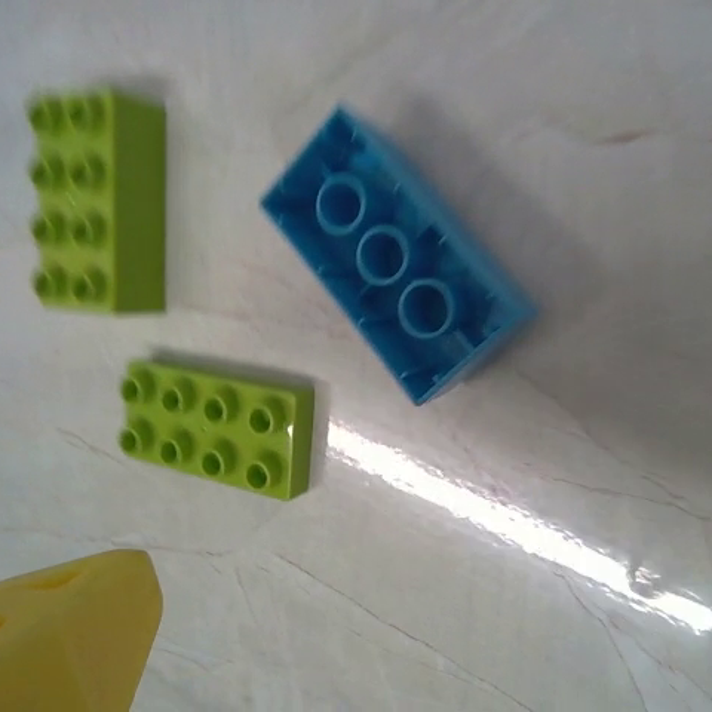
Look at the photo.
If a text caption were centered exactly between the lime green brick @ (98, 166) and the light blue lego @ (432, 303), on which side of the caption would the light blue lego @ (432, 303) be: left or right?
right
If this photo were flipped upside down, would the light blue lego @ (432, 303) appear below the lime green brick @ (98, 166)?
no
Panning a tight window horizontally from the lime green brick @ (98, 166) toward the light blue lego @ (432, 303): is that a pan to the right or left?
right
